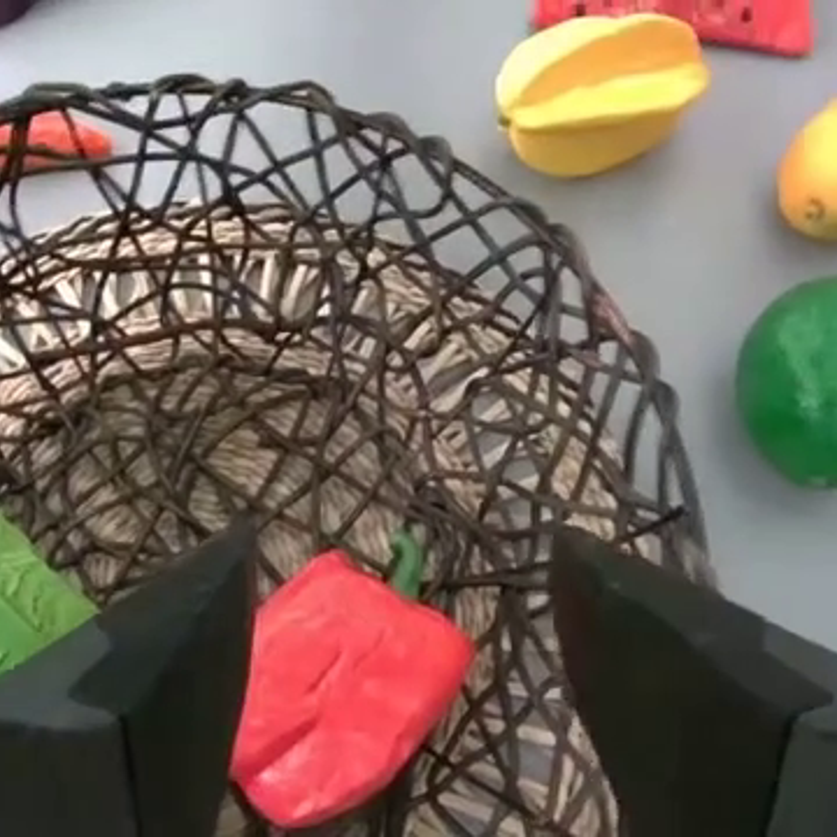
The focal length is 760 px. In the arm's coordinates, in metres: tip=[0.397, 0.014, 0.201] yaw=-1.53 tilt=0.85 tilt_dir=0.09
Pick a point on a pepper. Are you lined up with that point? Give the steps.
Pepper: pixel (342, 684)
Spot straight below the gripper: (397, 698)
Offset right in the picture ≈ -0.016 m
Offset up in the picture ≈ 0.003 m
Picture right, in the arm's axes = (cos(yaw), sin(yaw)) = (cos(-1.53), sin(-1.53)) = (0.041, -0.999)
Picture up, in the arm's axes = (-sin(yaw), cos(yaw)) = (0.999, 0.041)
Move = offset right · picture right + offset up · picture up = -0.016 · (0.041, -0.999) + 0.003 · (0.999, 0.041) = (0.002, 0.016) m
Target = tip + move = (0.397, 0.014) + (0.002, 0.016) = (0.399, 0.030) m
Distance to move = √(0.002² + 0.016²) = 0.016 m
Lined up (within 0.02 m)? 0.016 < 0.02, so yes
